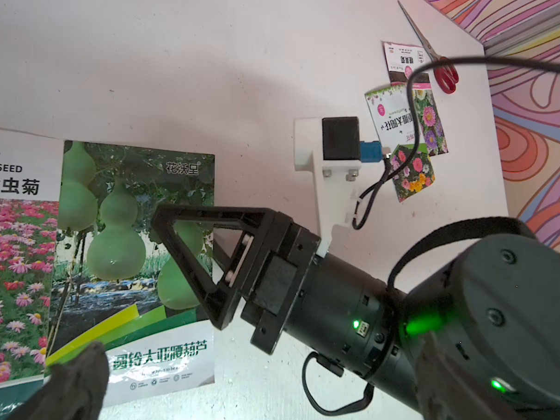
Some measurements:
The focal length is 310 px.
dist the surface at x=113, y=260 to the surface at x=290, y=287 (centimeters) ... 13.8
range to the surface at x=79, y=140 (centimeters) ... 21.6
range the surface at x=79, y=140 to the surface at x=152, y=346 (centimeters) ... 15.3
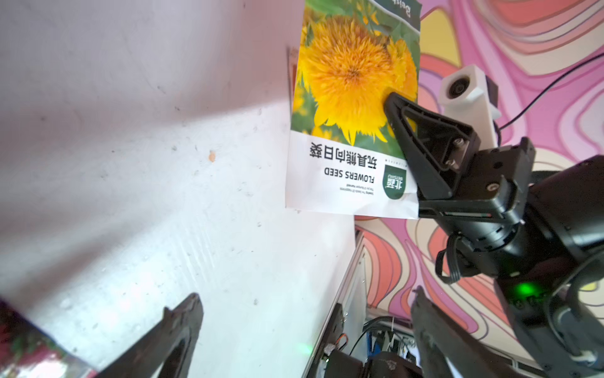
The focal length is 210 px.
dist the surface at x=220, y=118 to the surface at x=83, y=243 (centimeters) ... 9.8
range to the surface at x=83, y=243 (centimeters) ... 9.4
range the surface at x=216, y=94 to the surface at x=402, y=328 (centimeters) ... 75.1
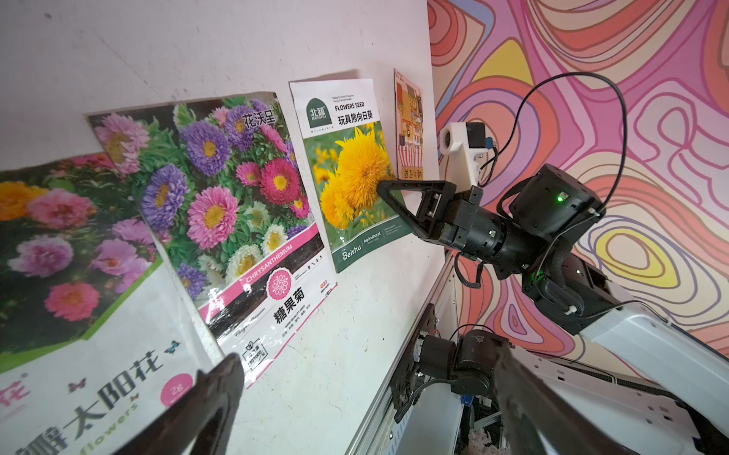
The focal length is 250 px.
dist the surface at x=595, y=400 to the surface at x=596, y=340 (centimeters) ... 10.1
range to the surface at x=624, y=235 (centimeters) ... 50.9
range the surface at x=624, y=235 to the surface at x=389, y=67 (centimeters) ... 55.7
